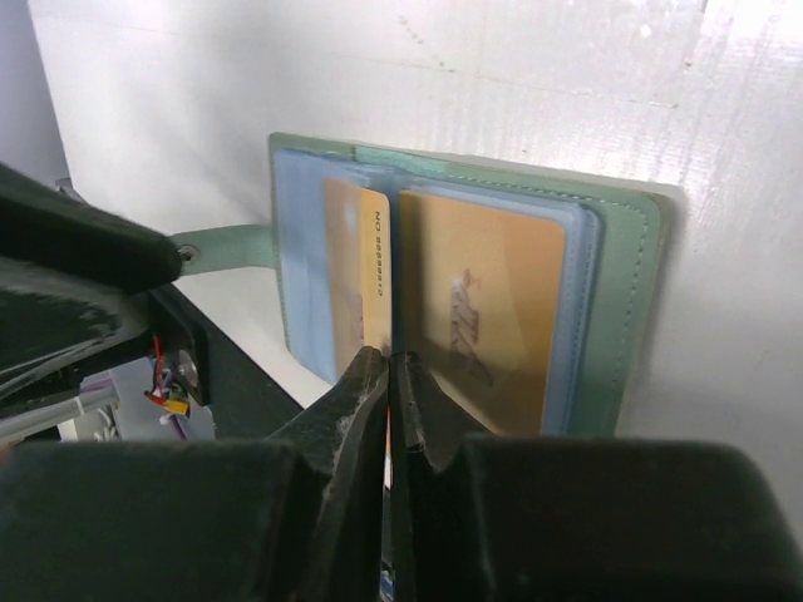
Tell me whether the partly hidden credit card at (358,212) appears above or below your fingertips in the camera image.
Above.

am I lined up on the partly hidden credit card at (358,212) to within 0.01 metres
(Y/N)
N.

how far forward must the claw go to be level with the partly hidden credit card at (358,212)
4.3 centimetres.

